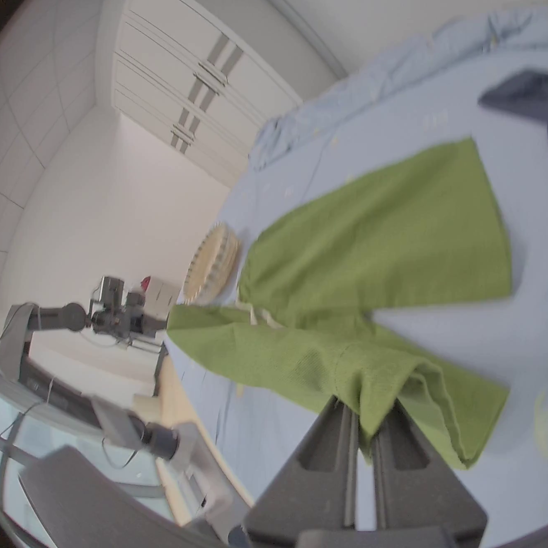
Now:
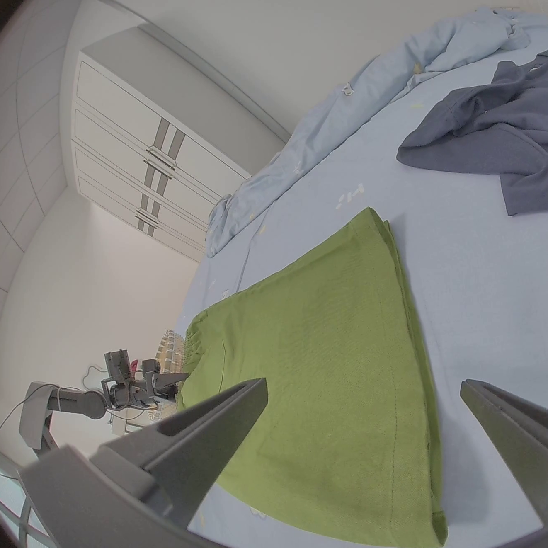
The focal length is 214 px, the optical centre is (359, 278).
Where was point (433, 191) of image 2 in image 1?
[503, 126]
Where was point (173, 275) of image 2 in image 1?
[199, 195]
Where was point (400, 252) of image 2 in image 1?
[480, 155]
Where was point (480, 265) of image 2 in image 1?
[531, 166]
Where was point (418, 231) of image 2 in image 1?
[492, 146]
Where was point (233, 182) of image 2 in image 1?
[284, 105]
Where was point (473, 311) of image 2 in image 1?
[526, 185]
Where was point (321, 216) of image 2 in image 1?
[407, 131]
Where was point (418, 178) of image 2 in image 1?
[492, 117]
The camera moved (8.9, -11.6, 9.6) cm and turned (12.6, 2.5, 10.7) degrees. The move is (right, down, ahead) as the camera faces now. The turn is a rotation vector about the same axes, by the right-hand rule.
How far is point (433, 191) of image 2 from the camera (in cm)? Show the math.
Match in image 1: (503, 126)
Lens distortion: too large to triangulate
Depth ≈ 20.2 cm
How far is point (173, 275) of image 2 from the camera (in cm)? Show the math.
Match in image 1: (199, 195)
Lens distortion: too large to triangulate
Depth ≈ 210.2 cm
